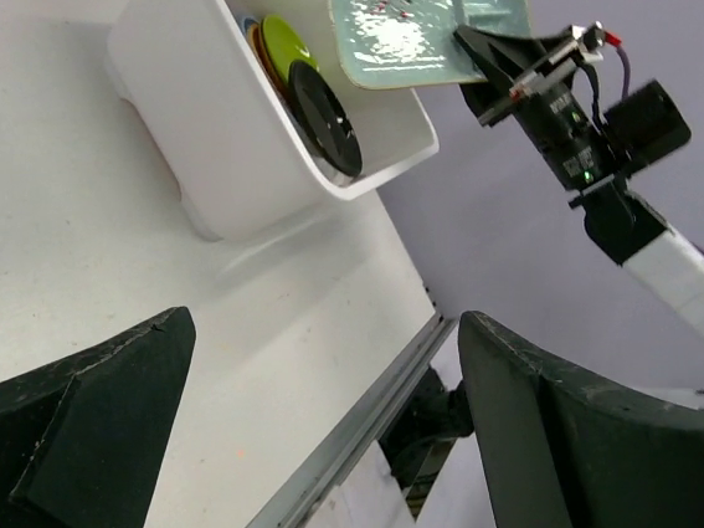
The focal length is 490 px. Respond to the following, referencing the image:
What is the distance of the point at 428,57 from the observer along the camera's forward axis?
0.451 metres

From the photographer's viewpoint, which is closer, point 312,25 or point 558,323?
point 312,25

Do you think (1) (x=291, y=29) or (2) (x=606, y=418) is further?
(1) (x=291, y=29)

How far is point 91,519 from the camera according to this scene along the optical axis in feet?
0.296

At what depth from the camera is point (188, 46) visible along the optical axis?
1.330 ft

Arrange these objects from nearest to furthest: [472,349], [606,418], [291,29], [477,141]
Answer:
[606,418], [472,349], [291,29], [477,141]

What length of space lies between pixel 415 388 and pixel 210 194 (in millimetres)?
405

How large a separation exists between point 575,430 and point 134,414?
0.091 meters

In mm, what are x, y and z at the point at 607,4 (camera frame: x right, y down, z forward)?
(360, -365, 688)

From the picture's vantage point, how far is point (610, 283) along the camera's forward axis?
796 millimetres

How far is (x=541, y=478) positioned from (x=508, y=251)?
0.804 m

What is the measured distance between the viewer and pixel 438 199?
88.0 centimetres

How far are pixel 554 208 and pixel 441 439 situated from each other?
1.364 ft

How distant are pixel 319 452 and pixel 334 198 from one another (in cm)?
27.9

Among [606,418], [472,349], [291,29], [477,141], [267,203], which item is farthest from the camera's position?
[477,141]

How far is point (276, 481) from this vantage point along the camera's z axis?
451 mm

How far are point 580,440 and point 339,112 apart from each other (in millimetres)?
580

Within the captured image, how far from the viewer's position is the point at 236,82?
389mm

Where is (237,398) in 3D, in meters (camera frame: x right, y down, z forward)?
(-0.107, 0.125, 0.451)

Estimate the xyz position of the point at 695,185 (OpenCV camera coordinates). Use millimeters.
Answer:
(494, -112, 704)

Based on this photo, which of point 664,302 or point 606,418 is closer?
point 606,418

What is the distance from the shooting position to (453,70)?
46.5 cm

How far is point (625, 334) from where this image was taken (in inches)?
31.81
